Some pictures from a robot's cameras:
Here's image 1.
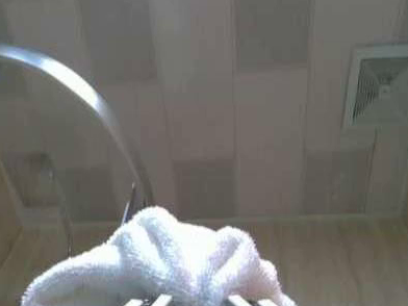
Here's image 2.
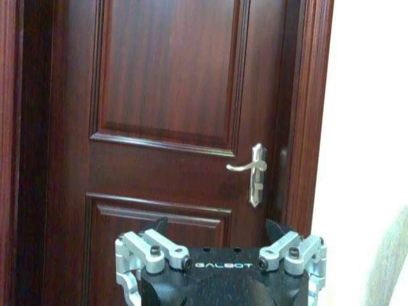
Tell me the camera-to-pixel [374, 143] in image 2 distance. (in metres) Approximately 0.56 m
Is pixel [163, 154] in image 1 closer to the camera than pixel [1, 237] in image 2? No
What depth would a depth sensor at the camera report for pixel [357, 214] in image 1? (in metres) Approximately 1.75 m
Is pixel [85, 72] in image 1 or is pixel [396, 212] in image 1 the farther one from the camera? Pixel [396, 212] in image 1
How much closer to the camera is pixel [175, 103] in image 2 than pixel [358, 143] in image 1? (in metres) 0.97 m
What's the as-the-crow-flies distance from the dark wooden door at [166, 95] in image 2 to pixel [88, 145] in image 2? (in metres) Approximately 0.26 m
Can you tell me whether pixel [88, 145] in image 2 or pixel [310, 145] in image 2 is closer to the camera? Pixel [310, 145] in image 2
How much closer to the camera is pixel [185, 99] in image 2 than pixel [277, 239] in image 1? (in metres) 1.08 m
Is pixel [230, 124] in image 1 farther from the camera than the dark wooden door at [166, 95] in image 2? Yes
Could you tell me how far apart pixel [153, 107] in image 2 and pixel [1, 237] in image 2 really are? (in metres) Approximately 0.44 m
